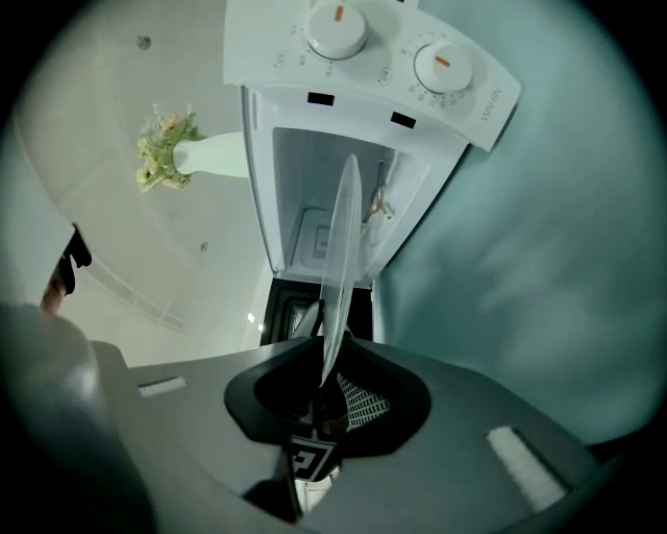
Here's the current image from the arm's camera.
How far is the spot at <223, 317> from me, looking through this camera (millimeters)? Approx. 2649 mm.
Is the spot at <433, 268> nearer the camera than the spot at <458, 318>, or is it the reverse? The spot at <458, 318>.
Between the spot at <391, 219> and the spot at <326, 167>, which is at greater depth? The spot at <326, 167>.
